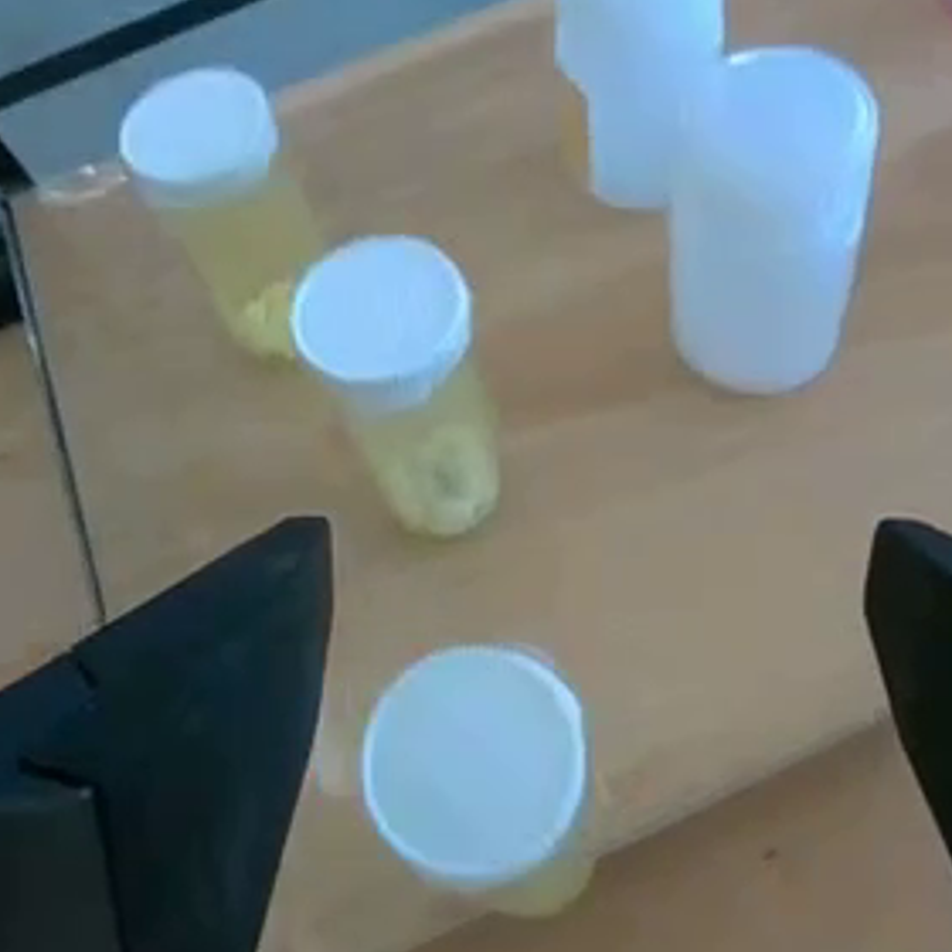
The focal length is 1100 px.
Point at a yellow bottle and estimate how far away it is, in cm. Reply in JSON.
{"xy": [477, 770], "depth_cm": 12.8}
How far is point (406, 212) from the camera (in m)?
0.25
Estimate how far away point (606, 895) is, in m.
0.21
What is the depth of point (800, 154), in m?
0.17
